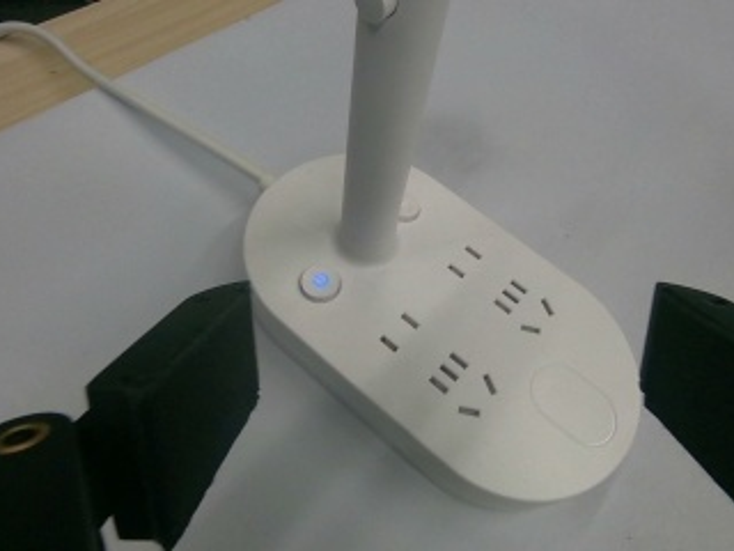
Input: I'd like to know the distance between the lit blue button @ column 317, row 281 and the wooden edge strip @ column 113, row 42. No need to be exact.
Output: 24 centimeters
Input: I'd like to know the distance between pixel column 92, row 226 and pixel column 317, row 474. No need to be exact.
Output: 15 centimeters
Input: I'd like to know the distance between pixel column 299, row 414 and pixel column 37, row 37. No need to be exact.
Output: 28 centimeters
